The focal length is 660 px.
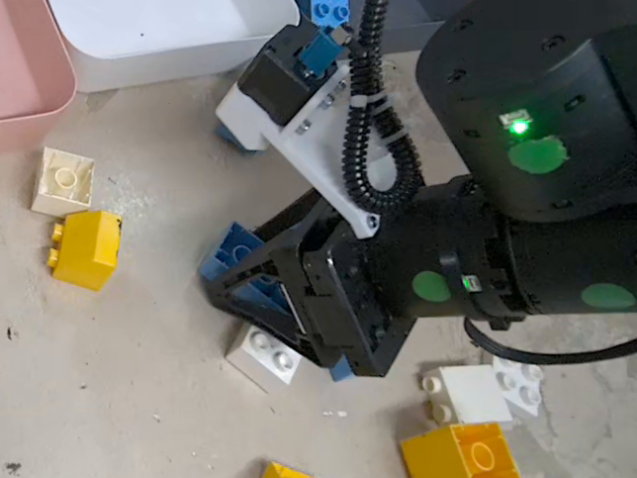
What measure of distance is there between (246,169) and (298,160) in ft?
0.472

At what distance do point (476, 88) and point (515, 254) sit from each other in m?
0.081

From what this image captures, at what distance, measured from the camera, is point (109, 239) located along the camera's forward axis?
352mm

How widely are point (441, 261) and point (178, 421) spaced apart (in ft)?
0.490

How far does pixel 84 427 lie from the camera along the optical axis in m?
0.331

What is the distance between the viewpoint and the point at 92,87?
0.420 metres

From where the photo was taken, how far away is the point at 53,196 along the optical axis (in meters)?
0.353

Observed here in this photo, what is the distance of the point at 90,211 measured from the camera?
38.8 centimetres

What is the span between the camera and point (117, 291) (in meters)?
0.376

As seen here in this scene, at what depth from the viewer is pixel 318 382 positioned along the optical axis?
426 mm

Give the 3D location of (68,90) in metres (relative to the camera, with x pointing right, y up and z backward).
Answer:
(-0.142, 0.084, -0.376)

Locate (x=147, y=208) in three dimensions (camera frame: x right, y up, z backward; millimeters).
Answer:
(-103, 18, -414)

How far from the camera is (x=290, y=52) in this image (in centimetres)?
32.9

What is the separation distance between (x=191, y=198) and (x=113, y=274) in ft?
0.321

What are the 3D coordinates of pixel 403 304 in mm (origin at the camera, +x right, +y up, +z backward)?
(33, -28, -349)

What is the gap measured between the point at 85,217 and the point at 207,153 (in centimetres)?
12.2

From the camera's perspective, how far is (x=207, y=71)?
47.9 centimetres
